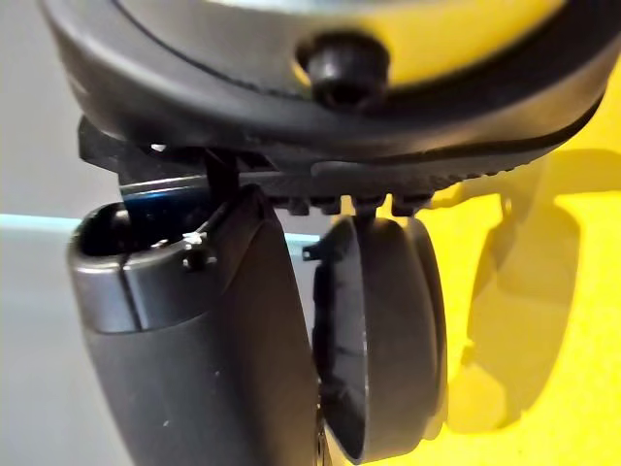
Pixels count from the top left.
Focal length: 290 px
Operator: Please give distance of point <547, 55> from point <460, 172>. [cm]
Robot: 3.0 cm
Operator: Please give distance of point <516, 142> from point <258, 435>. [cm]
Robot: 8.4 cm
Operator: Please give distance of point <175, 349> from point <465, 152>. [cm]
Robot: 7.2 cm
